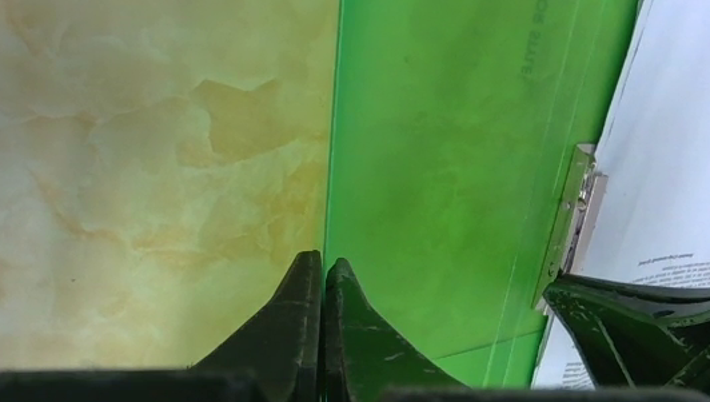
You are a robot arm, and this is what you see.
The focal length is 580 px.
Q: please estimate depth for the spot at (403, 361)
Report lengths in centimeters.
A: 8.3 cm
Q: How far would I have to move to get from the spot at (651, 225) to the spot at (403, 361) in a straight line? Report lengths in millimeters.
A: 346 mm
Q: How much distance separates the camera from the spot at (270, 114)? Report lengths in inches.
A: 8.1 in
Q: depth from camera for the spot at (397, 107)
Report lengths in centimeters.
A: 23.7 cm
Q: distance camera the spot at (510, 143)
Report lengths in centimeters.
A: 28.1 cm
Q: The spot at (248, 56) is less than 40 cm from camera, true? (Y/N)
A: Y
